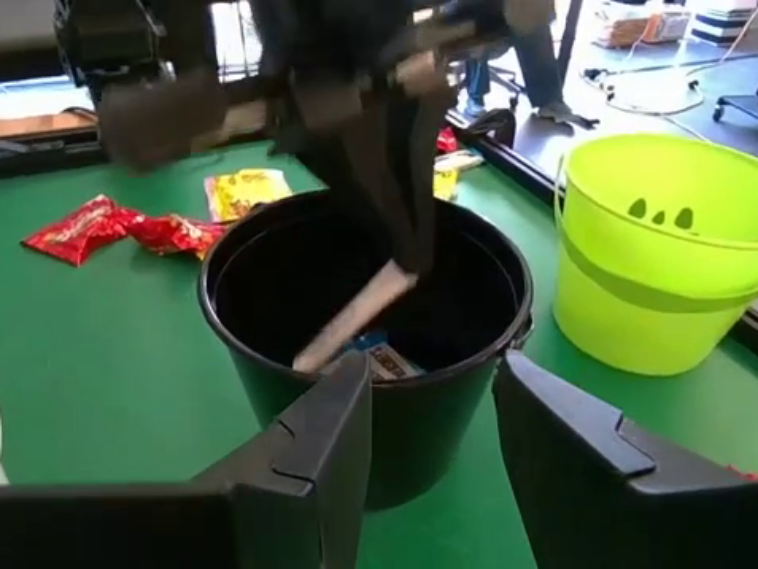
Ignoring left-right and up-down, how far ahead of the fingers along the gripper's axis is the yellow packet at 251,188?
(A) 0.821 m (B) 0.409 m (C) 0.101 m (D) 0.204 m
B
What forward advance puts the fingertips level with the red packet at 89,228?
(A) 0.970 m (B) 0.329 m (C) 0.565 m
B
Does the red packet at 89,228 appear on the left or right relative to the tool tip?
(A) right (B) left
B
Looking at the image, how far left or right of the fingertips is the yellow packet at 251,188?
(A) left by 0.149 m (B) right by 0.149 m
A
